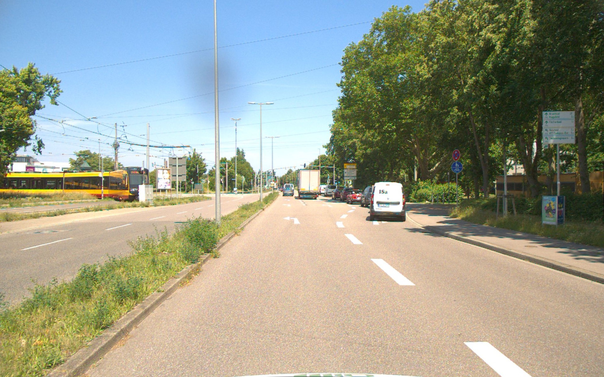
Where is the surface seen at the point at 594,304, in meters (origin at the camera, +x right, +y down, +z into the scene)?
(3.95, 1.56, 6.98)

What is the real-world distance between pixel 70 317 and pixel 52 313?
24 centimetres

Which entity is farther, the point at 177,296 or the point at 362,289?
the point at 362,289

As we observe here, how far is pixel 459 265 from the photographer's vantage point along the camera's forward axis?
10.5 metres

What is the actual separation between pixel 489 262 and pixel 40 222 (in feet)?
69.4

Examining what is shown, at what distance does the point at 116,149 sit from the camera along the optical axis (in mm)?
78280

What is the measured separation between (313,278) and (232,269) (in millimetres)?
1775

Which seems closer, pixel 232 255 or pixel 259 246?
pixel 232 255

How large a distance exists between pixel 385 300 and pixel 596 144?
63.5 m

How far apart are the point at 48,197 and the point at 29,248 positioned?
48.9m

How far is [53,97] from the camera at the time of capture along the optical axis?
54.2m

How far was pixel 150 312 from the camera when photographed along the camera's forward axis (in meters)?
6.07

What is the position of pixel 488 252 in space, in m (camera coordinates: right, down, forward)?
(4.58, 1.62, 12.86)

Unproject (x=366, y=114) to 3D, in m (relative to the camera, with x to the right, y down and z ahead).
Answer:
(6.03, -6.86, 51.62)

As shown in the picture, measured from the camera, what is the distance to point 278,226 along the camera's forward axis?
20431 mm

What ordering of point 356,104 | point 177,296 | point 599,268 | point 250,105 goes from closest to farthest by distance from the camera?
point 177,296
point 599,268
point 250,105
point 356,104

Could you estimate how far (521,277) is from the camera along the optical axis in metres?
9.00

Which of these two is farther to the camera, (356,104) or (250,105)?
(356,104)

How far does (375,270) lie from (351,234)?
7.76 metres

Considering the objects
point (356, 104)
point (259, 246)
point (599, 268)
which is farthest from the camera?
point (356, 104)

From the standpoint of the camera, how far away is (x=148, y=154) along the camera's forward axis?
73.5m

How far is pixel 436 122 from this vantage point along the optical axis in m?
37.0

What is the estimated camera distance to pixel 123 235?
1731 cm
